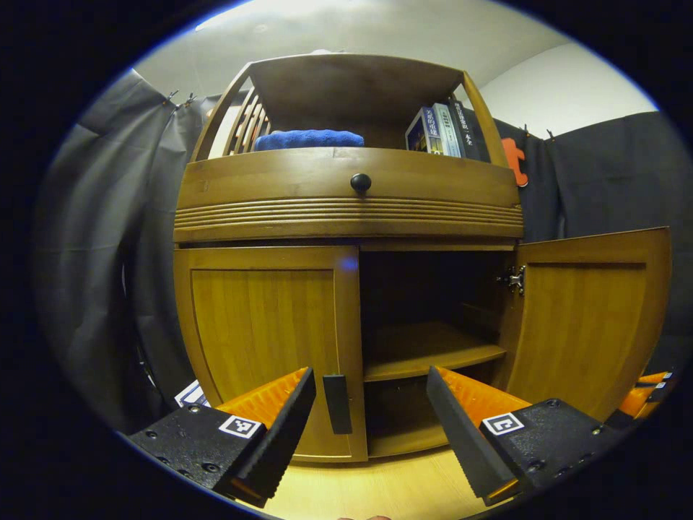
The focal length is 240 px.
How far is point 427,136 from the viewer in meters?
0.444

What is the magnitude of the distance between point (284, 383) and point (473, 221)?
1.043ft

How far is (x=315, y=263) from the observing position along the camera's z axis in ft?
0.946

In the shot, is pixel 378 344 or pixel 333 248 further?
pixel 378 344

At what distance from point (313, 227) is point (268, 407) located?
234 millimetres

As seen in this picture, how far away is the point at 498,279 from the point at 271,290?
0.367 meters

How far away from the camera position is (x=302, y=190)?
0.286 meters

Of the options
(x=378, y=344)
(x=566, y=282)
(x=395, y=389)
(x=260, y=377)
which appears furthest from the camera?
(x=395, y=389)

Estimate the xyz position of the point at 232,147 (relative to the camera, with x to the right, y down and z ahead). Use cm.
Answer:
(-27.2, -29.1, 42.8)

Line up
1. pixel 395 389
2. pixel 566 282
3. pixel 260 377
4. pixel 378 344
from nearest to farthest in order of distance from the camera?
pixel 566 282 < pixel 260 377 < pixel 378 344 < pixel 395 389

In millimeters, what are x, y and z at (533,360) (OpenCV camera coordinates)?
(280, 175, 232)

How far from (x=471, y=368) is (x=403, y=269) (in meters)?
0.345

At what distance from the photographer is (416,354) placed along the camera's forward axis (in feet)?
1.170

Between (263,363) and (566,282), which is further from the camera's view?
(263,363)

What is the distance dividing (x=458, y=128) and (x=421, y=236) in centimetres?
36.2

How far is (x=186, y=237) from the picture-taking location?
0.892 feet

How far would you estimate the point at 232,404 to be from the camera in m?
0.085

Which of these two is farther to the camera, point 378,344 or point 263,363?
point 378,344

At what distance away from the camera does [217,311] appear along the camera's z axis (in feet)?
0.922

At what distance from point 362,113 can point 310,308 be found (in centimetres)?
70.3

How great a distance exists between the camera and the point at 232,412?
0.253 ft

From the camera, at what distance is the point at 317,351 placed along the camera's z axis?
29.2 centimetres

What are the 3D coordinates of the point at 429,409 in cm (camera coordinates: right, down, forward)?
(20.8, 45.7, 46.5)
